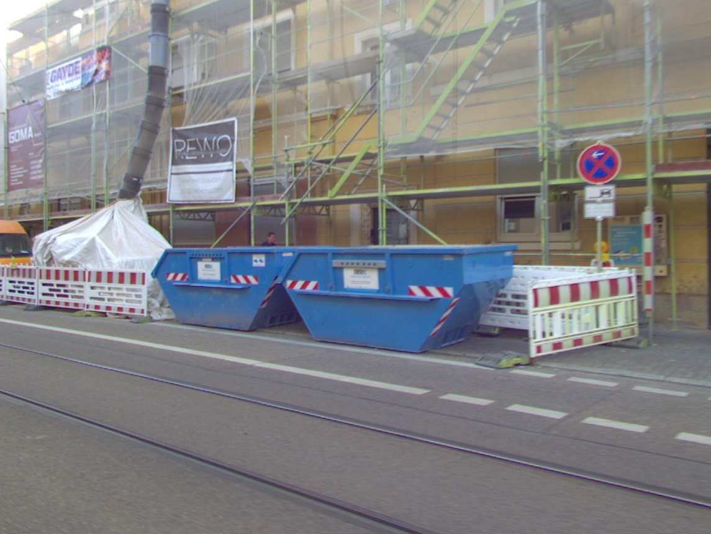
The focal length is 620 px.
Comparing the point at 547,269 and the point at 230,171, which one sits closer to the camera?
the point at 547,269

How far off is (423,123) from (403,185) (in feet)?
8.74

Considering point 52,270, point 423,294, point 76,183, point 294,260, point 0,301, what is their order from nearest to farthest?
1. point 423,294
2. point 294,260
3. point 52,270
4. point 0,301
5. point 76,183

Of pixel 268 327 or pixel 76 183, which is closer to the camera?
pixel 268 327

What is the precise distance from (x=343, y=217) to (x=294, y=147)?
2458 mm

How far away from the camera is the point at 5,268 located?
16126 millimetres

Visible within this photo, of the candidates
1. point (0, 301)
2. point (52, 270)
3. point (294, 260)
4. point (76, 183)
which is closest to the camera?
point (294, 260)

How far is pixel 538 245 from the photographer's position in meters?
12.2

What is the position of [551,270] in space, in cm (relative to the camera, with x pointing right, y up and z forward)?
(310, -3, 1020)

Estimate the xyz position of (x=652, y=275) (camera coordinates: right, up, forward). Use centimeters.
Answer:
(510, -12, 1118)

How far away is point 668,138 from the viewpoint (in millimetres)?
9837

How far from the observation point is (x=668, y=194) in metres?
11.0

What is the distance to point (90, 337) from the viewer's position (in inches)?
400

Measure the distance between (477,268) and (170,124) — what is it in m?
11.9

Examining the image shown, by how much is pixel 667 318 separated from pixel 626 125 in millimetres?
3266

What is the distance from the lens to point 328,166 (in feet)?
45.1

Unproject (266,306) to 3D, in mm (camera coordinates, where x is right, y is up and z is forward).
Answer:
(-1627, -689, 11157)

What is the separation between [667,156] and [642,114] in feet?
2.75

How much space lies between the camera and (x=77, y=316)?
44.6ft

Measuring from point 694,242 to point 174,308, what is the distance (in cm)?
1052

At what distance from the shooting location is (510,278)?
32.9ft

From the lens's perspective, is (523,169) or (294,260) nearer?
(294,260)

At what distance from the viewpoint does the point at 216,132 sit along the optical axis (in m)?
15.0
